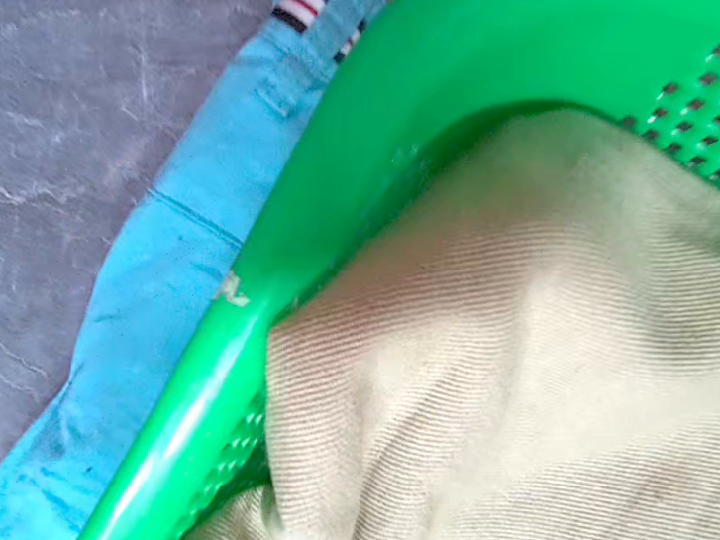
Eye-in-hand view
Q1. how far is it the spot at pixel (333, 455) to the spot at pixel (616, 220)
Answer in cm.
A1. 9.3 cm

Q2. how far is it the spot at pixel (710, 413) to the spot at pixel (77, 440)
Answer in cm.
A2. 21.5 cm

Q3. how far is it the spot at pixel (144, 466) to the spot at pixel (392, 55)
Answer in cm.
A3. 10.4 cm

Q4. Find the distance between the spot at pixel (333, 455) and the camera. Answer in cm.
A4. 15.1 cm

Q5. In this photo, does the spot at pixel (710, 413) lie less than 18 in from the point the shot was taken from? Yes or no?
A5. Yes

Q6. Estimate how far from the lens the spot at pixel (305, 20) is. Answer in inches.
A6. 9.5 in

